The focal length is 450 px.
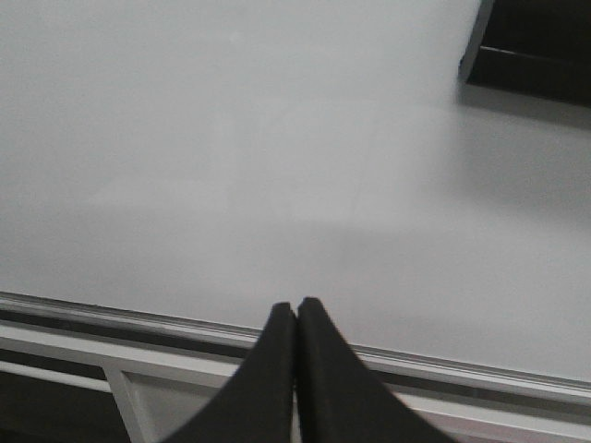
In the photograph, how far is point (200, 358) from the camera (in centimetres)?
39.9

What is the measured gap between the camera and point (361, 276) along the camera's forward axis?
0.305 metres

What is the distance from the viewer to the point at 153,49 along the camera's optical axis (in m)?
0.261

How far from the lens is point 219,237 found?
0.318 meters

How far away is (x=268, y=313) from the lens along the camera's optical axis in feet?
1.130

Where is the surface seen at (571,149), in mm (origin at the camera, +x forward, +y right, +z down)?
(233, 139, -32)

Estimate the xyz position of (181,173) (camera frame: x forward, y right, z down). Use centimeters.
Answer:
(29.9, -7.8, -2.5)

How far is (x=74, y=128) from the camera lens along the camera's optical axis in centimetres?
30.2

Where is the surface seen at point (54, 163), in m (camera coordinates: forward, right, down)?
(0.321, -0.172, -0.034)

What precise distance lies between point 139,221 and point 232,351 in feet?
0.452

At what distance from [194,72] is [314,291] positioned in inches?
6.53

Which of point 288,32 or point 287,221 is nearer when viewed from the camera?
point 288,32

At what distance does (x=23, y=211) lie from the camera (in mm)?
353

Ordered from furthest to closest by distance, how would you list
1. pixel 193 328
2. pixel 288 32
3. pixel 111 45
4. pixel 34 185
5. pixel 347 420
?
pixel 193 328
pixel 34 185
pixel 111 45
pixel 288 32
pixel 347 420

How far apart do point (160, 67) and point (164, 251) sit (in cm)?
13.6

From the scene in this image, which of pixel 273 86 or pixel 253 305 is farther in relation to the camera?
pixel 253 305

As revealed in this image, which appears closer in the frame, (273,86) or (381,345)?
(273,86)

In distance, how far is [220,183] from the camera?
0.968 ft

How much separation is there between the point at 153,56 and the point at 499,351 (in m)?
0.289

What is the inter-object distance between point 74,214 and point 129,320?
0.103 metres

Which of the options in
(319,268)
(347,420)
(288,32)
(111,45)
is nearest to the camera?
(347,420)

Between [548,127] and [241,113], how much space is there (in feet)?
0.541

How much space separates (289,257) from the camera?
0.312m
